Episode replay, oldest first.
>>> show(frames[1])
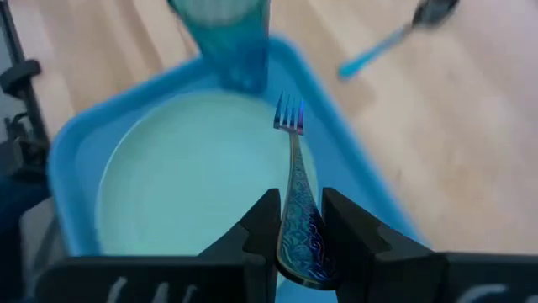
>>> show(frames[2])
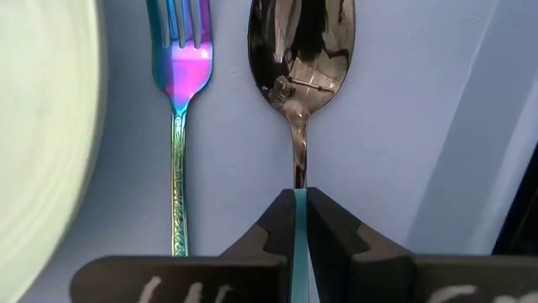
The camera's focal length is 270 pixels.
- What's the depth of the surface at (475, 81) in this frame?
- Maybe 4.3 inches.
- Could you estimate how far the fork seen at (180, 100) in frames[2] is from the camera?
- Maybe 4.4 inches.
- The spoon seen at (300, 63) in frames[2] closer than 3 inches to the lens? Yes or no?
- no
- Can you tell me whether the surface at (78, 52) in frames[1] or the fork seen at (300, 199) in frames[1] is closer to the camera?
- The fork seen at (300, 199) in frames[1], I think.
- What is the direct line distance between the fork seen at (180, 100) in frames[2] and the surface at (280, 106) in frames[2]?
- About 1.6 inches.
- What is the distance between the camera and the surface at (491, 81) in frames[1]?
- That's 14.6 inches.
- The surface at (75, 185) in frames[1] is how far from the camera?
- Somewhere near 13.9 inches.
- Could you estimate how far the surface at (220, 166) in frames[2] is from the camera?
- That's 4.7 inches.
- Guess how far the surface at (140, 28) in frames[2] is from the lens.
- Somewhere near 4.5 inches.
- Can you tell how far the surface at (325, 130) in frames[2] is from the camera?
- I'd say 4.5 inches.
